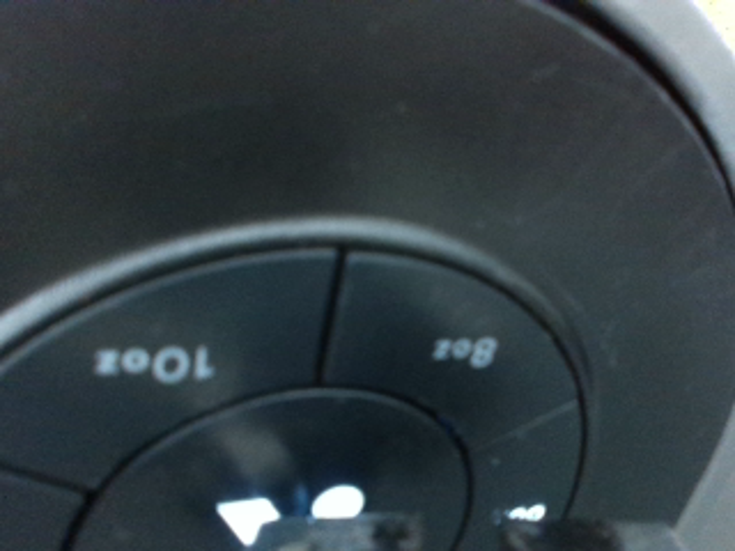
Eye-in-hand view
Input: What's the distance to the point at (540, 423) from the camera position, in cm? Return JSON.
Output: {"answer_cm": 7.1}
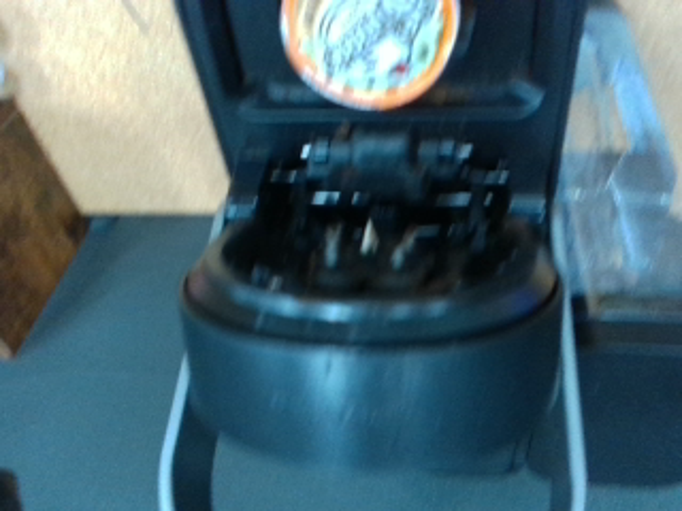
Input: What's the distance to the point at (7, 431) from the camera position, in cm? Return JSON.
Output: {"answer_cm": 49.9}
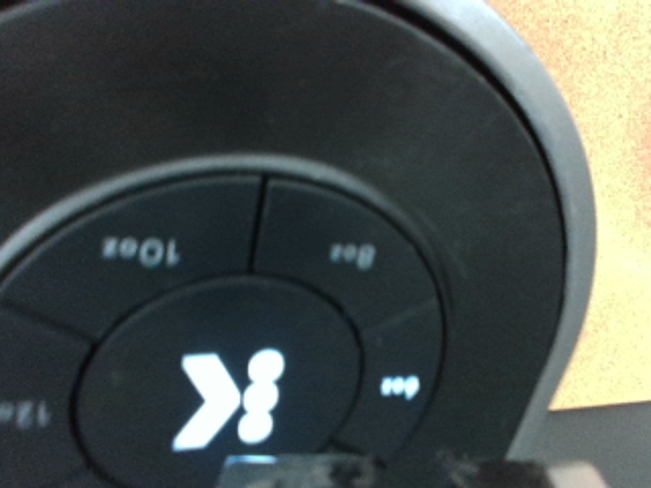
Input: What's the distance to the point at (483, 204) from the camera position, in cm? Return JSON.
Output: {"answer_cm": 8.5}
